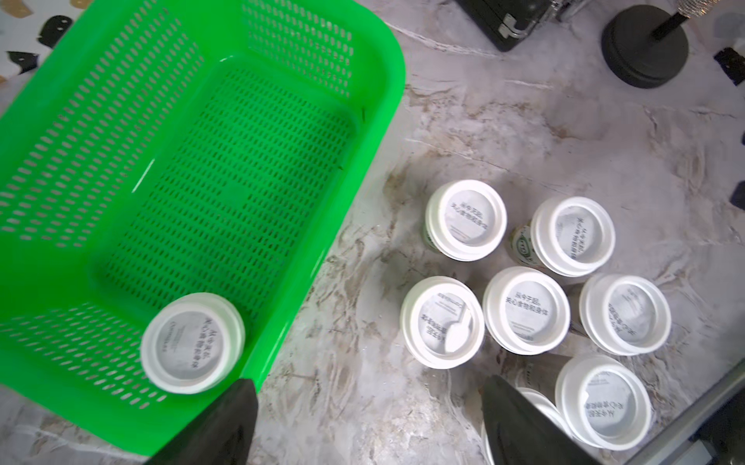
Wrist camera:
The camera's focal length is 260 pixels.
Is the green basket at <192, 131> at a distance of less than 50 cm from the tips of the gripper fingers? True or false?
True.
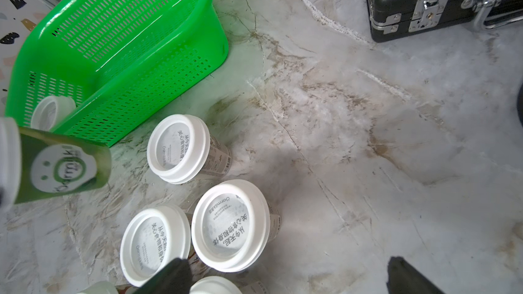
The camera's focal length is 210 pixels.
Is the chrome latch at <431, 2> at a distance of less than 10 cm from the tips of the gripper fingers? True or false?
False.
